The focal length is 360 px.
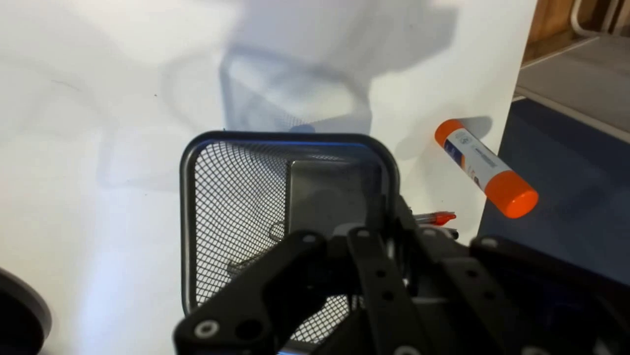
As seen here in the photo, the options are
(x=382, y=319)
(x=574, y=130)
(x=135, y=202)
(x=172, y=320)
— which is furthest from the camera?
(x=574, y=130)

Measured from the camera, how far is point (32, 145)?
248 mm

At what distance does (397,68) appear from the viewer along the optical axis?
28.5 cm

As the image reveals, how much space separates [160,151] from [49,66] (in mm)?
85

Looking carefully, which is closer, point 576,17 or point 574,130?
point 574,130

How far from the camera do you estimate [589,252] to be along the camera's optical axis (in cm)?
81.0

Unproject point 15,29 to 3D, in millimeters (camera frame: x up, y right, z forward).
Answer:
(85, -170, 205)

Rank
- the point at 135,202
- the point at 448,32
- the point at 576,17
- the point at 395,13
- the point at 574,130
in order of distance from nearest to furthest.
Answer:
the point at 395,13
the point at 448,32
the point at 135,202
the point at 574,130
the point at 576,17

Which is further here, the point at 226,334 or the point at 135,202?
the point at 135,202

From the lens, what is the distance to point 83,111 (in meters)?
0.243

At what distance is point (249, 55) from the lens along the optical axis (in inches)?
9.74

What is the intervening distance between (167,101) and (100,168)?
77mm

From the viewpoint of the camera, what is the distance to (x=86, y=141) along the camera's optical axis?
0.256m

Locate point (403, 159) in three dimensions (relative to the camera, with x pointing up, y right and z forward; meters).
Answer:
(0.020, 0.084, 0.349)

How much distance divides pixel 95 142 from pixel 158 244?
117mm

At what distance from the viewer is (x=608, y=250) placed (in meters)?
0.782

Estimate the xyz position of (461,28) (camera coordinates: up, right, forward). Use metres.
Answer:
(0.116, 0.112, 0.279)

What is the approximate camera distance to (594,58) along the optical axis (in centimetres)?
101.0

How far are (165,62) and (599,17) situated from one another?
1.440 meters

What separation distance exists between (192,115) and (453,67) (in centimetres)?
21.1

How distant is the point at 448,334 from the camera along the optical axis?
85 mm

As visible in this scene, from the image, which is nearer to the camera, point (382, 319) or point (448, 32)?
point (382, 319)

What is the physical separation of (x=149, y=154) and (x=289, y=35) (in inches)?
5.41
